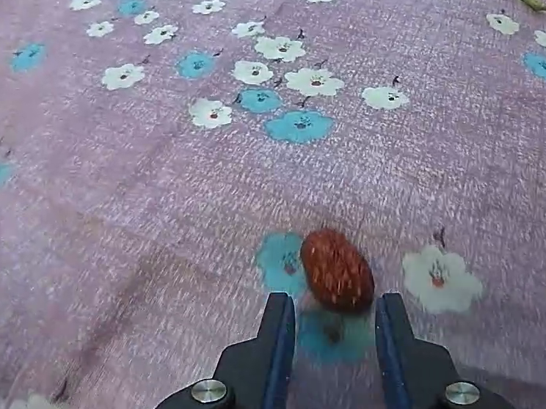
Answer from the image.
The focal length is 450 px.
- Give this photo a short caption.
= Gripper reaching for a reddish-brown fruit
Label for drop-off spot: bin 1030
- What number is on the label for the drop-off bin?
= The label says bin 1030.
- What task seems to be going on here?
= Picking up a small item
- open gripper how much for the small red date-like fruit at (x=335, y=270)? Give it in mm.
= 20
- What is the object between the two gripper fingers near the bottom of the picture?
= It is a wrinkled, reddish-brown oval that looks like a dried date.
